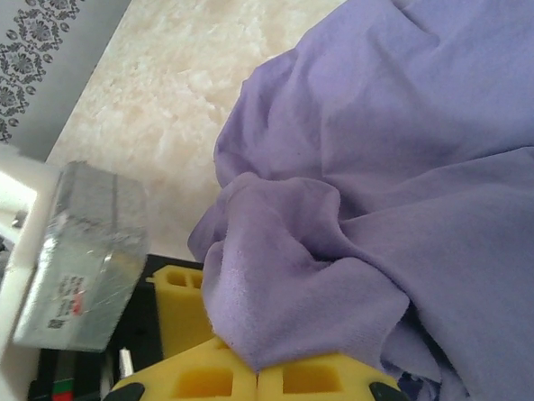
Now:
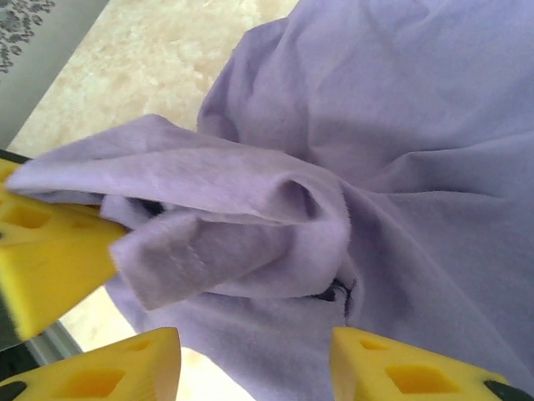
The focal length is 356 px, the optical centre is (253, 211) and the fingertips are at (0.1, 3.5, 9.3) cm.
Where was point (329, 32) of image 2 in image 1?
[340, 66]
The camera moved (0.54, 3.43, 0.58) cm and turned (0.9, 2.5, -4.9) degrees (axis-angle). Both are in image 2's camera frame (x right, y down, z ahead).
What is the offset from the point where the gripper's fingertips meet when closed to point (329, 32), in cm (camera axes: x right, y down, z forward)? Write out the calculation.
Same point in image 1: (340, 66)
Lens distortion: small
Corrected for the turn = (340, 66) rotated by (-0.9, -2.5, 4.9) degrees = (335, 81)
Disparity in y = 81 - 32 = 49 px
Pixels from centre = 81 - 211 = -130 px
Depth = (focal length * move down - pixels from centre * move ahead) / disparity = (356 * 3.43 - (-130) * 0.58) / 49 = (1221.08 - (-75.4)) / 49 = 1296.48 / 49 = 26.5 cm
Right of the camera = (x - centre x) * depth / focal length = (329 - 253) * 26.5 / 356 = 5.7 cm
Down from the camera = (y - centre y) * depth / focal length = (32 - 211) * 26.5 / 356 = -13.3 cm
Offset = (right, down, depth) - fingertips = (5.7, -13.3, 26.5) - (0.1, 3.5, 9.3) = (5.6, -16.8, 17.2) cm
Between the fingers? no
